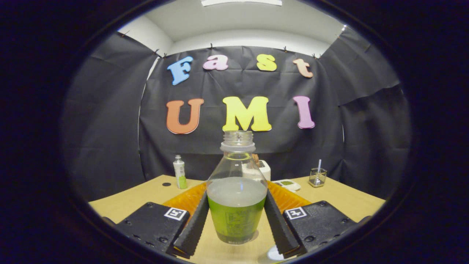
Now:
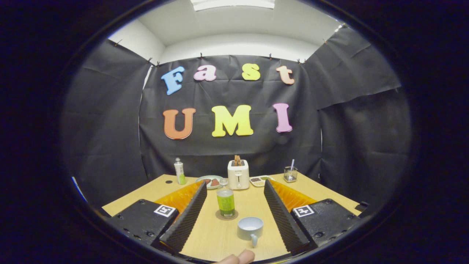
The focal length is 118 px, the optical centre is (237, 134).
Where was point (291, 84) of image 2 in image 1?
[309, 77]
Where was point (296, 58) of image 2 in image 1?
[311, 53]
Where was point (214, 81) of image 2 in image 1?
[226, 70]
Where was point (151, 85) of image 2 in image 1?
[156, 76]
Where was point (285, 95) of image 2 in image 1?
[305, 89]
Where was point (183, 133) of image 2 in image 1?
[188, 127]
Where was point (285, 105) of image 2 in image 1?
[307, 99]
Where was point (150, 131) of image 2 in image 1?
[151, 125]
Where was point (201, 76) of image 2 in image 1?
[211, 65]
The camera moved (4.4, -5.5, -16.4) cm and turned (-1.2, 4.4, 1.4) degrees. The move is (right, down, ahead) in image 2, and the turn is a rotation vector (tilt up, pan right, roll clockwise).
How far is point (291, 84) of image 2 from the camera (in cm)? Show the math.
In image 1: (309, 77)
Lens distortion: too large to triangulate
Depth: about 104.4 cm
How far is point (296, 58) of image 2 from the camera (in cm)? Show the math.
In image 1: (311, 53)
Lens distortion: too large to triangulate
Depth: about 108.7 cm
